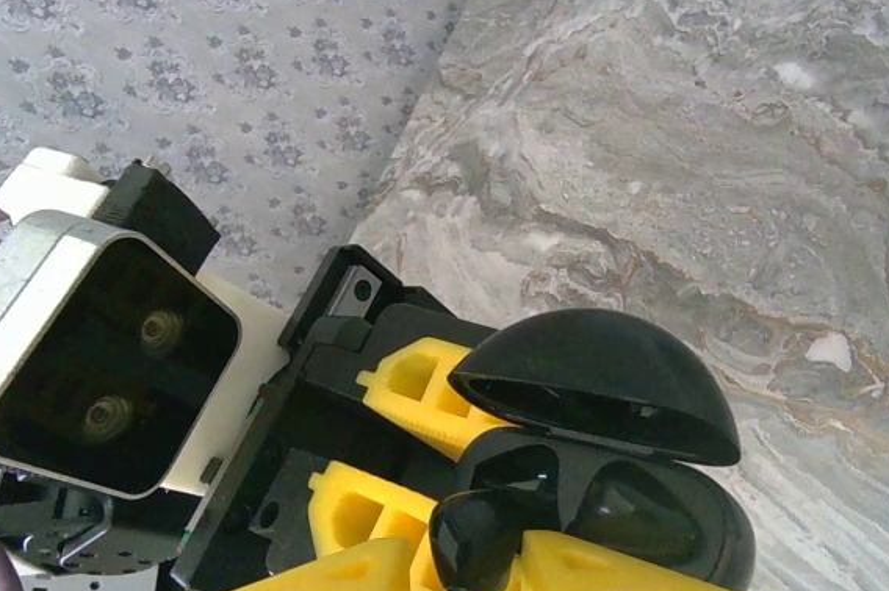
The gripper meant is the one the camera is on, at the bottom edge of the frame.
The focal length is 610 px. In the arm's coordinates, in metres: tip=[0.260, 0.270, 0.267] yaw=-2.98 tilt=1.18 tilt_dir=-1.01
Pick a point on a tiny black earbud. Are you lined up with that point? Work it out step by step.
Tiny black earbud: pixel (471, 543)
Where the gripper would land if it went straight down: (466, 562)
Gap right in the picture ~ 0.007 m
Gap up in the picture ~ 0.001 m
Picture right, in the arm's axes = (cos(yaw), sin(yaw)) = (cos(-2.98), sin(-2.98)) = (-0.987, -0.161)
Picture up, in the arm's axes = (-sin(yaw), cos(yaw)) = (0.161, -0.987)
Move = gap right * picture right + gap up * picture up = 0.007 * (-0.987, -0.161) + 0.001 * (0.161, -0.987) = (-0.007, -0.002) m
Target = tip + move = (0.260, 0.270) + (-0.007, -0.002) = (0.253, 0.268) m
Length of the move = sqrt((-0.007)**2 + (-0.002)**2) = 0.007 m
Lined up (within 0.02 m)? 0.007 < 0.02, so yes
